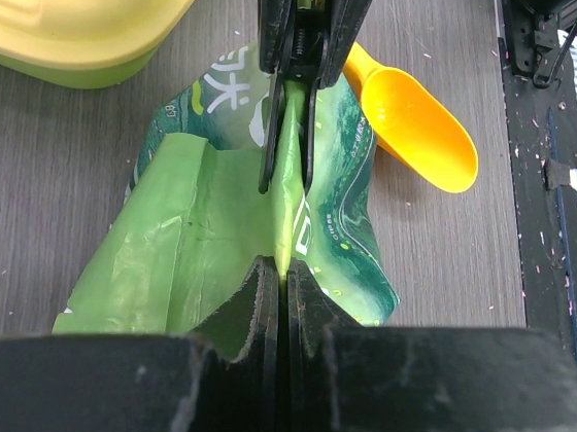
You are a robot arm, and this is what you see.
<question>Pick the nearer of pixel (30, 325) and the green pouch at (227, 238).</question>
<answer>the green pouch at (227, 238)</answer>
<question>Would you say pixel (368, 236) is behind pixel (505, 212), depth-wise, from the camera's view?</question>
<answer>no</answer>
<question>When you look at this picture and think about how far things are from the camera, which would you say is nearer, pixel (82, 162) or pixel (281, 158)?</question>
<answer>pixel (281, 158)</answer>
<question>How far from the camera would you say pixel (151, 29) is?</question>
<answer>about 9.0 inches</answer>
